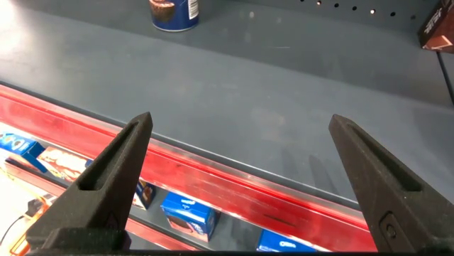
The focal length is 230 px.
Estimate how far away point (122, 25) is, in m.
0.30
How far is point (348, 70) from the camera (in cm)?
25.4
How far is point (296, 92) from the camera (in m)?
0.23
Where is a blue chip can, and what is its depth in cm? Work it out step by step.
Location: (174, 13)
Endpoints: (152, 16), (198, 16)
Size in the image = 198 - 152 = 46 px
Actual size ≈ 5.7 cm
Depth = focal length × actual size / size in the image = 230 × 5.7 / 46 = 28.5 cm
